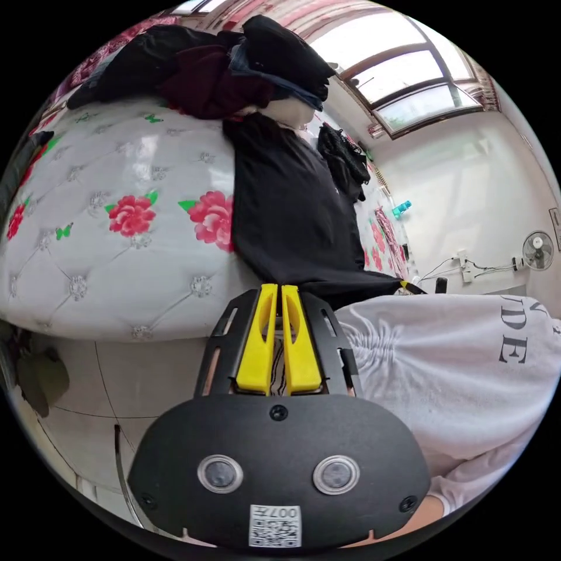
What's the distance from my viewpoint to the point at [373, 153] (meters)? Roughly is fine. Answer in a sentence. The estimated depth of the point at [373, 153] from the camera is 1.90 meters.
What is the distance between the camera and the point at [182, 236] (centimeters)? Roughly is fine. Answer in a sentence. The point at [182, 236] appears at a camera distance of 28 centimeters.
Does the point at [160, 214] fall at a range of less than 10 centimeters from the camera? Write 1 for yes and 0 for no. 0
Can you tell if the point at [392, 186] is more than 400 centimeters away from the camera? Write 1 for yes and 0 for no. 0
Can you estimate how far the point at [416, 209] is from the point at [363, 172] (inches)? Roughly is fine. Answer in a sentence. The 3D distance between the point at [363, 172] and the point at [416, 209] comes to 61 inches.
